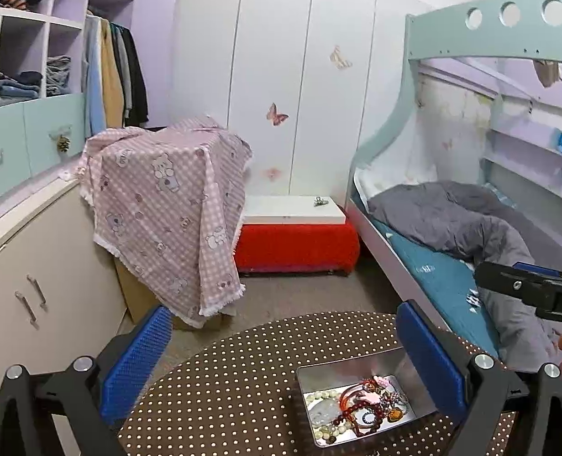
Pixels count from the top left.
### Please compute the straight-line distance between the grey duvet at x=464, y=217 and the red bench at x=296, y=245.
88.2 centimeters

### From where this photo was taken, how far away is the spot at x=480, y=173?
180.3 centimeters

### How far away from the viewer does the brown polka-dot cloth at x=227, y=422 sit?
25.2 centimeters

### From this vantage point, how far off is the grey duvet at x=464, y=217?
111.9 centimeters

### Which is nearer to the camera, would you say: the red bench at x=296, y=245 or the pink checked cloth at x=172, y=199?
the pink checked cloth

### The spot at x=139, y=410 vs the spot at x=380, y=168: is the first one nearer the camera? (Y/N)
Y

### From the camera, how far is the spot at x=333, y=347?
36.4 centimeters

